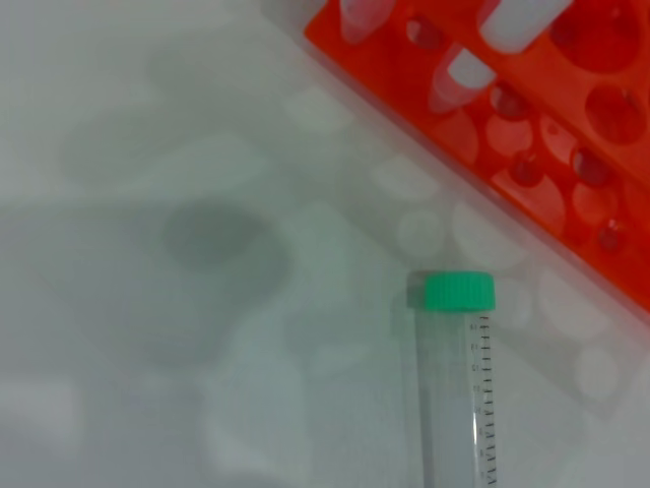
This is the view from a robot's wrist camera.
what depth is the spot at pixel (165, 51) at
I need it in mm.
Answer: Estimated at 196 mm.
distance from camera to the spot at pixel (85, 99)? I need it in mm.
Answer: Maybe 188 mm.
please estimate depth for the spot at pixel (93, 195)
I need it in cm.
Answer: Maybe 18.3 cm.
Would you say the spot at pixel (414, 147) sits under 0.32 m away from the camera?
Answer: Yes.
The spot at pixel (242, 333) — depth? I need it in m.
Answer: Maybe 0.184 m.
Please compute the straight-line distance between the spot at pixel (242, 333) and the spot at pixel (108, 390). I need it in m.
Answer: I'd say 0.040 m.
